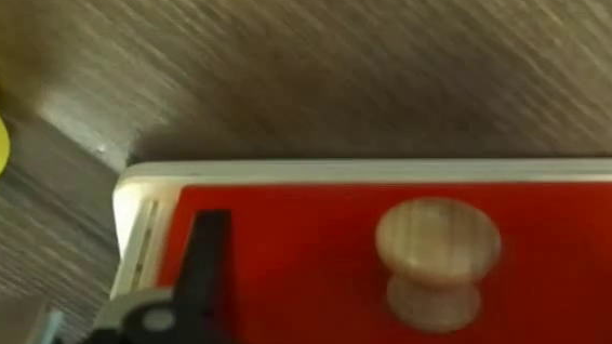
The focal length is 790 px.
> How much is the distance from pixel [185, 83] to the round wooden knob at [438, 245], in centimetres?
8.3 centimetres
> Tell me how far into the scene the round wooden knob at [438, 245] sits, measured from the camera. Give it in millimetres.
161 millimetres
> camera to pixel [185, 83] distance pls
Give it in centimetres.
20.6 centimetres
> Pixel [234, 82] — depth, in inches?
8.1 inches
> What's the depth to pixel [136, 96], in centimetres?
20.9 centimetres
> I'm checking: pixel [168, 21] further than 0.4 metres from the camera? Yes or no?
no
